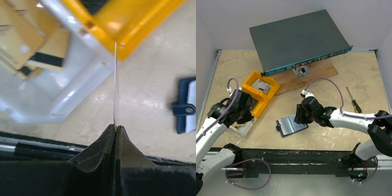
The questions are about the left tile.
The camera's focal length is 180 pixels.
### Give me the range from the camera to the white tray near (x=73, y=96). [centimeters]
roughly 23 cm

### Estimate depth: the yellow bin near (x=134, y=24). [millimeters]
roughly 201 mm

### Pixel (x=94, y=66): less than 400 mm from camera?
yep

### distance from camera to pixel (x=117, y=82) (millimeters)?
roughly 272 mm

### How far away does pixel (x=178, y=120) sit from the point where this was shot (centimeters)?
roughly 29 cm

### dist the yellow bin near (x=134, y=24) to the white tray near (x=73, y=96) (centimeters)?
roughly 11 cm

